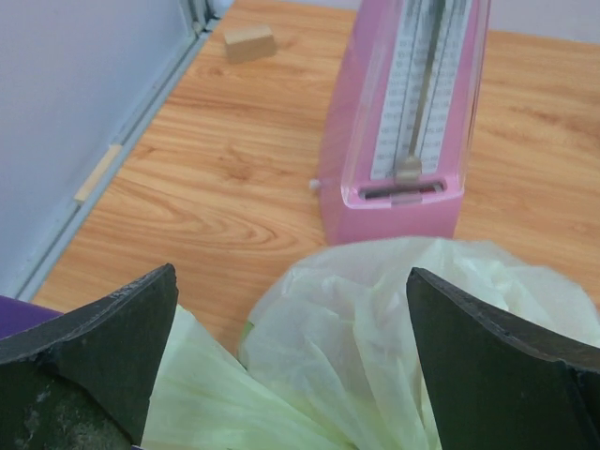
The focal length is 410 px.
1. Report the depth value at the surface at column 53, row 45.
about 13.4in
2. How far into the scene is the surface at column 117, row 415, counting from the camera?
about 3.9in
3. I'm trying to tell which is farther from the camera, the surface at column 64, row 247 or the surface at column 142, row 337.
the surface at column 64, row 247
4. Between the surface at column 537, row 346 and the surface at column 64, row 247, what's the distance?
about 13.7in
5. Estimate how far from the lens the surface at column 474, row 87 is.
about 8.5in
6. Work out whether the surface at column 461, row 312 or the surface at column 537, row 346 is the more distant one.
the surface at column 461, row 312
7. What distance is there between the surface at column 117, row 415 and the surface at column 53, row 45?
about 13.9in
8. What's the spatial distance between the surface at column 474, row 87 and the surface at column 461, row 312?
about 6.1in
